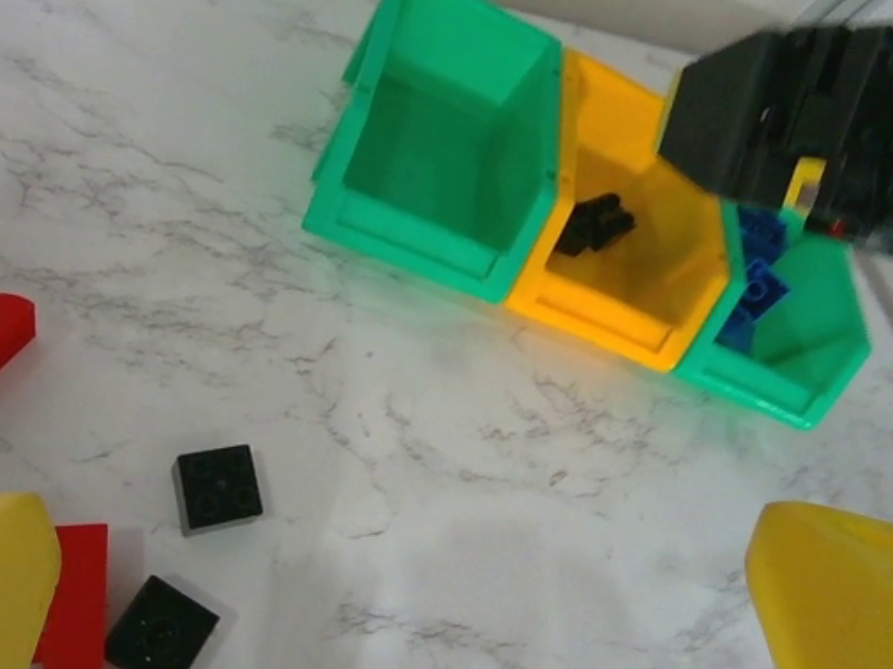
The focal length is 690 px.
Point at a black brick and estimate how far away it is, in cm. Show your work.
Position in the image: (163, 631)
Edges: (124, 614), (196, 657)
Size in the image = √((196 − 124)² + (657 − 614)²) = 84 px
Real size ≈ 3.2 cm
Distance from the camera = focal length × real size / size in the image = 690 × 3.2 / 84 = 26.3 cm
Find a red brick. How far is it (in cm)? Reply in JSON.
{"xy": [73, 616], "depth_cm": 23.9}
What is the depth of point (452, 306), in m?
0.41
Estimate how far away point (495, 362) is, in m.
0.41
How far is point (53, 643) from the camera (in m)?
0.24
